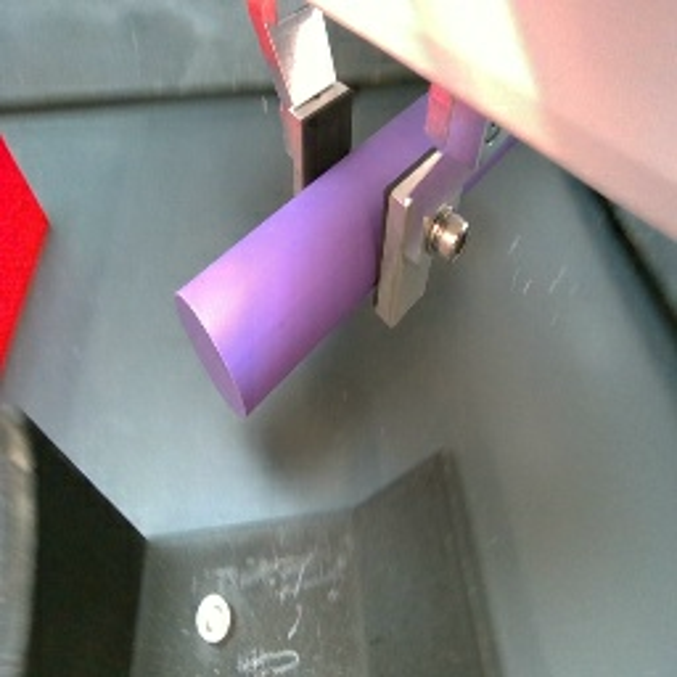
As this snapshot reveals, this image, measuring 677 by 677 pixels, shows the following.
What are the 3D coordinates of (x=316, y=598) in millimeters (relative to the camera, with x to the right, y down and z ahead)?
(-5, 61, 130)

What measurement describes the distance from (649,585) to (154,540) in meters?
0.166

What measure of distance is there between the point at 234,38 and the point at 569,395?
9.35 inches

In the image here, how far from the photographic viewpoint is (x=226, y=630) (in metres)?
0.121

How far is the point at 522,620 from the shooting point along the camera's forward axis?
0.437 ft

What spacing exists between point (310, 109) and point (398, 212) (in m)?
0.045

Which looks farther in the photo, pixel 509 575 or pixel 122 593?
pixel 509 575

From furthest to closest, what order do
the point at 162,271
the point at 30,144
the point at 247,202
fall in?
the point at 30,144
the point at 247,202
the point at 162,271

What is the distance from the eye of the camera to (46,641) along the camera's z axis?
85mm

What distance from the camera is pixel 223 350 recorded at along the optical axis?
0.112 meters

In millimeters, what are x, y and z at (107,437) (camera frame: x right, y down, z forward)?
(-88, 28, 162)

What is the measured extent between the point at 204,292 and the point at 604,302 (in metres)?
0.179

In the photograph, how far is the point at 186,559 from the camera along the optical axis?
13.5 centimetres

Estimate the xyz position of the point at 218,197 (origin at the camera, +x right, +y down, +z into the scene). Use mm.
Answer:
(-61, -59, 224)

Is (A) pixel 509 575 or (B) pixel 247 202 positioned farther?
(B) pixel 247 202

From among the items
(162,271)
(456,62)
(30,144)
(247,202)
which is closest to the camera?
(456,62)

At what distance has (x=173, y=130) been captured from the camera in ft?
0.823

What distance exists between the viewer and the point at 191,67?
0.254 metres

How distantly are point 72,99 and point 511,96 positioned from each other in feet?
0.924

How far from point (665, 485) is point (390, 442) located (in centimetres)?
10.2

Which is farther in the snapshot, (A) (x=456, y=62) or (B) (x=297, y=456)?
(B) (x=297, y=456)

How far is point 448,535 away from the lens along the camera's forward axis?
0.365 ft

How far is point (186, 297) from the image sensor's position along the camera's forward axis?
0.382 ft
